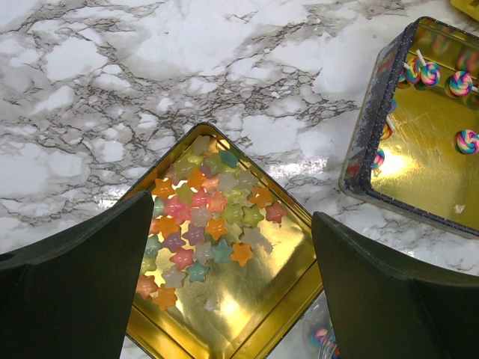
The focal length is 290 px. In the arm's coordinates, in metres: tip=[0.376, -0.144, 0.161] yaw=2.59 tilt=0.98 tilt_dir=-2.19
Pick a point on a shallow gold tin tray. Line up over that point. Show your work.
Shallow gold tin tray: at (235, 315)
Going straight down, the gripper lands at: (219, 216)
Offset right in the image: about 0.015 m
Offset up in the image: about -0.097 m
Image right, in the arm's axes = (cos(yaw), sin(yaw)) = (cos(2.59), sin(2.59)) = (-0.852, 0.524)
Image up, in the arm's axes = (-sin(yaw), cos(yaw)) = (-0.524, -0.852)
Move = offset right * image right + offset up * image up = 0.015 * (-0.852, 0.524) + (-0.097) * (-0.524, -0.852) = (0.038, 0.091) m
Goal = tip + move = (0.376, -0.144) + (0.038, 0.091) = (0.414, -0.053) m
Length of the move = sqrt(0.038^2 + 0.091^2) = 0.099 m
Lined up before moving (within 0.02 m)? 0.099 >= 0.02, so no
